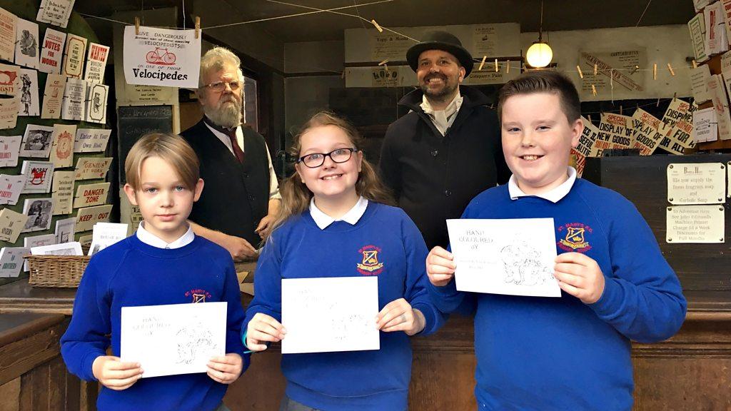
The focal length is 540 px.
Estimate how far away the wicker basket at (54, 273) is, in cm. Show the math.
Edge pixels: (25, 258), (89, 260)
Actual size ≈ 23.6 cm
Apparent size = √((89 - 25)² + (260 - 258)²) = 64 px
Distance from the camera = focal length × actual size / apparent size = 540 × 23.6 / 64 = 199.1 cm
